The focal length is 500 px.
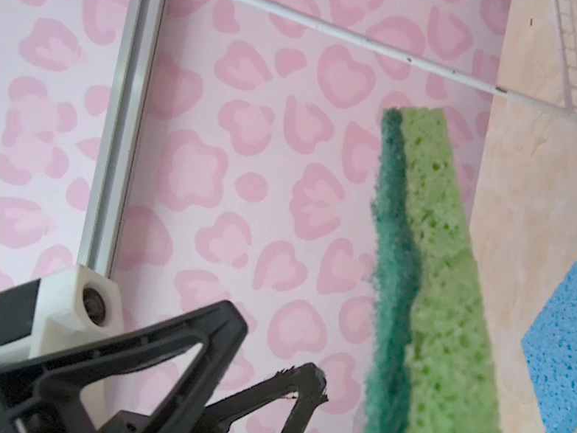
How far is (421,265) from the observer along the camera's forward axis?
9.5 cm

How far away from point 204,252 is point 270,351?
136 mm

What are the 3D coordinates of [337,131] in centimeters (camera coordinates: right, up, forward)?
(6.7, 9.7, 63.2)

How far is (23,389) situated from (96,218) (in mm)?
415

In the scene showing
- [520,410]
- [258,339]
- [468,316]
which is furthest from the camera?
[258,339]

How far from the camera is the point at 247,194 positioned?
0.627m

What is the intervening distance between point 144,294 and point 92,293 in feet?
1.168

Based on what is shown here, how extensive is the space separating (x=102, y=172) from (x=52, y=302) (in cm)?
34.5

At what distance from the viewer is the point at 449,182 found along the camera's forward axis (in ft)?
0.370

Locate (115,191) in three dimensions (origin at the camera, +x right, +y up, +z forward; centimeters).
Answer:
(-17.3, 2.1, 58.3)

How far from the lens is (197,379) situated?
0.176 meters

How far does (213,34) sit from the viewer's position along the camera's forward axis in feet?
2.084

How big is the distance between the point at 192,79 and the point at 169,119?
5.2 centimetres

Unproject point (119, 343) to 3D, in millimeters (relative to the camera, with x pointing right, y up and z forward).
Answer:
(-56, -43, 188)

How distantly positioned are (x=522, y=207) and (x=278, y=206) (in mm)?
303

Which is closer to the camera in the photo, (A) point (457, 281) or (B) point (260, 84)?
(A) point (457, 281)

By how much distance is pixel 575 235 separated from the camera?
324 mm

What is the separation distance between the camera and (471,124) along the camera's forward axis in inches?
24.96

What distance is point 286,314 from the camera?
2.032 feet

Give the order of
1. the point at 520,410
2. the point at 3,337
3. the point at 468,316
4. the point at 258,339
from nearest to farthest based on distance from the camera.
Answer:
1. the point at 468,316
2. the point at 3,337
3. the point at 520,410
4. the point at 258,339

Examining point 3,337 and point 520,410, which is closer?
point 3,337

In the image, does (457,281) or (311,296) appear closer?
(457,281)

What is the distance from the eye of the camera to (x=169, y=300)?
2.031ft
